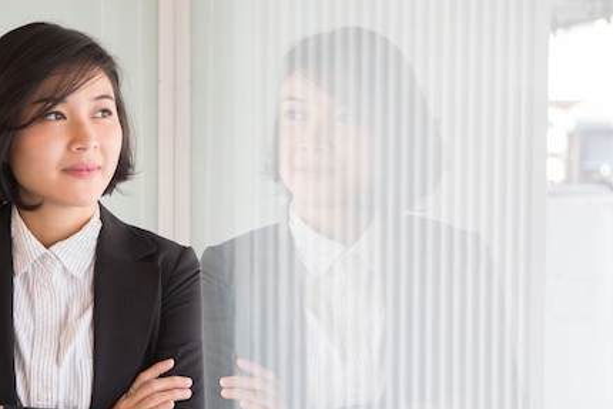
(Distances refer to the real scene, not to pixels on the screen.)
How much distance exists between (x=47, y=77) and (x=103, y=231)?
0.26 m

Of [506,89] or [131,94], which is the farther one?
[131,94]

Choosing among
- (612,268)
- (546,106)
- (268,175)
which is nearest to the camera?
(546,106)

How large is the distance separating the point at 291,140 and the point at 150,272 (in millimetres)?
761

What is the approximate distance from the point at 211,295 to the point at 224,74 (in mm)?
537

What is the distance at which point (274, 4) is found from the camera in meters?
2.31

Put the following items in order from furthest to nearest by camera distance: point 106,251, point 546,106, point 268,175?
point 268,175 > point 546,106 > point 106,251

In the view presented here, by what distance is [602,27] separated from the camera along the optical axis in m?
3.43

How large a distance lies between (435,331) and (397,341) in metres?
0.09

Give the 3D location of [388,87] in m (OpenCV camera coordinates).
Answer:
(0.17, -0.24, 2.07)

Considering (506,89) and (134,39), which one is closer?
(506,89)

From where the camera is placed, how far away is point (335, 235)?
2143 mm

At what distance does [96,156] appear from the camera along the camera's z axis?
1490 millimetres

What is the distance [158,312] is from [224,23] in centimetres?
106

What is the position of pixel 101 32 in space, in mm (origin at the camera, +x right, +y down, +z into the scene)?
(-546, -460, 2669)

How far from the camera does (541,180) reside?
1.93m

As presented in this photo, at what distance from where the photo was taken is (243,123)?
2.39 m

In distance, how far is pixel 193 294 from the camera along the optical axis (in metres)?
1.60

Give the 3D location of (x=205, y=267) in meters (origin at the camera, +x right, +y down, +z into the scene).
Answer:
(-0.25, 0.15, 2.43)

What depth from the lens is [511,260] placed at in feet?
6.32

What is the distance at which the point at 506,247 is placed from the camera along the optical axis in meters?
1.93

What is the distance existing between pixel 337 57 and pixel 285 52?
18 centimetres
